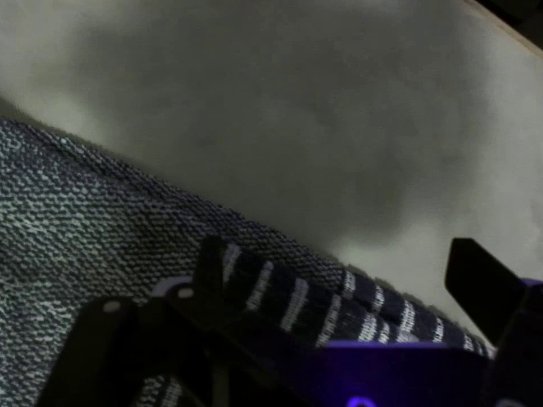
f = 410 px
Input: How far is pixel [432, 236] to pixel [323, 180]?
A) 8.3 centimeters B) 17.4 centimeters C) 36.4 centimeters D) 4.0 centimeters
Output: A
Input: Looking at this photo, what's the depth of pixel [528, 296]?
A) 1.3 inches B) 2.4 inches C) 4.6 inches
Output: C
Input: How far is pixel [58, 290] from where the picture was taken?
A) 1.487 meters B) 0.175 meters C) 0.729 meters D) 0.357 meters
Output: B
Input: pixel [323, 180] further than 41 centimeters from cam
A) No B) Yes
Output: A
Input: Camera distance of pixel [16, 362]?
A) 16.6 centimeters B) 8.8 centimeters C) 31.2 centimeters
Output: A
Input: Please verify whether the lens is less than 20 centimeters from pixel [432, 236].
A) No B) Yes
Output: A
